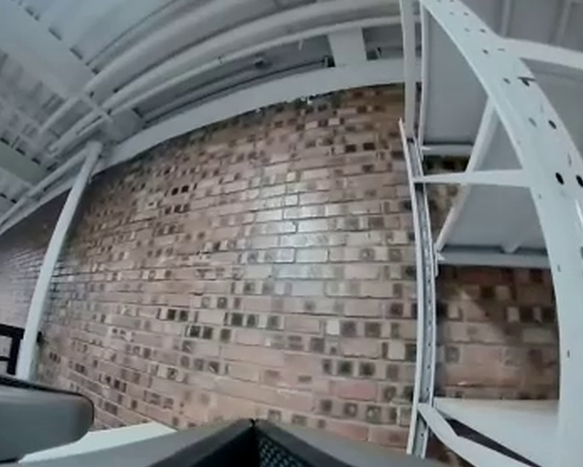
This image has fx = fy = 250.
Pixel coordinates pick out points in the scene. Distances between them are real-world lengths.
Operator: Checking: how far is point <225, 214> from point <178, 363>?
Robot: 0.66 metres
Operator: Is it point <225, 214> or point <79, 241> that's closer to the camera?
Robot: Point <225, 214>
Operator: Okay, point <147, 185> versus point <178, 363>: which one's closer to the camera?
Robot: Point <178, 363>
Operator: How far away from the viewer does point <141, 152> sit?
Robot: 1.70 metres
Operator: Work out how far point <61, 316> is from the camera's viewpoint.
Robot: 1.23 metres
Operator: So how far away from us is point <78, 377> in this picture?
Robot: 0.95 metres
